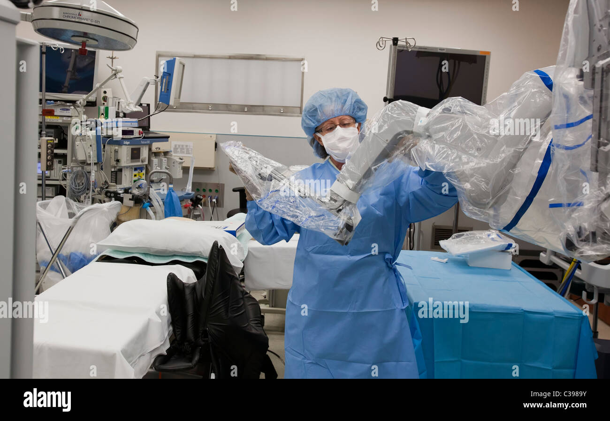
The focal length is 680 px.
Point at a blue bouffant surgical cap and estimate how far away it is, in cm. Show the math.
Location: (329, 111)
Opposite edges: (304, 131), (356, 93)
Size in the image = √((356 − 304)² + (131 − 93)²) = 64 px
Physical size ≈ 21.6 cm
Depth = focal length × physical size / size in the image = 680 × 21.6 / 64 = 229.5 cm
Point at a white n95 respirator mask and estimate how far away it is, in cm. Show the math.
Location: (340, 142)
Opposite edges: (326, 150), (357, 132)
Size in the image = √((357 − 326)² + (150 − 132)²) = 36 px
Physical size ≈ 11.3 cm
Depth = focal length × physical size / size in the image = 680 × 11.3 / 36 = 213.4 cm
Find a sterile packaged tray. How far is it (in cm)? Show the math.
Location: (476, 242)
Opposite edges: (439, 244), (513, 240)
Size in the image = √((513 − 439)² + (244 − 240)²) = 74 px
Physical size ≈ 32.0 cm
Depth = focal length × physical size / size in the image = 680 × 32.0 / 74 = 294.1 cm
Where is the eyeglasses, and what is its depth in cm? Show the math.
Location: (334, 126)
Opposite edges: (316, 132), (355, 120)
Size in the image = √((355 − 316)² + (132 − 120)²) = 41 px
Physical size ≈ 13.4 cm
Depth = focal length × physical size / size in the image = 680 × 13.4 / 41 = 222.2 cm
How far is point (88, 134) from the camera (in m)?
3.597
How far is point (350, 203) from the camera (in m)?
1.829
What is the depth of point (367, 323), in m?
2.078
